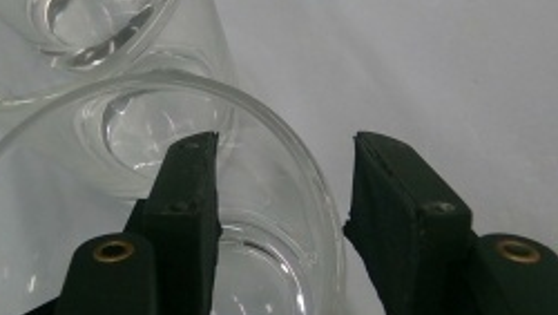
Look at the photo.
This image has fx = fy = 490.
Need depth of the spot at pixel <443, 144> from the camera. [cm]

16.6 centimetres

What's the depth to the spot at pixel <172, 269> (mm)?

73 millimetres

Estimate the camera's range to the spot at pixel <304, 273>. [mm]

156 millimetres

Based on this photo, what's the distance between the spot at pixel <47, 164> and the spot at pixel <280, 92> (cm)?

9.8 centimetres

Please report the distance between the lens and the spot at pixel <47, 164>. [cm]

19.1 centimetres

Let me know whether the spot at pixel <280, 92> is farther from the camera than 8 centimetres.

yes

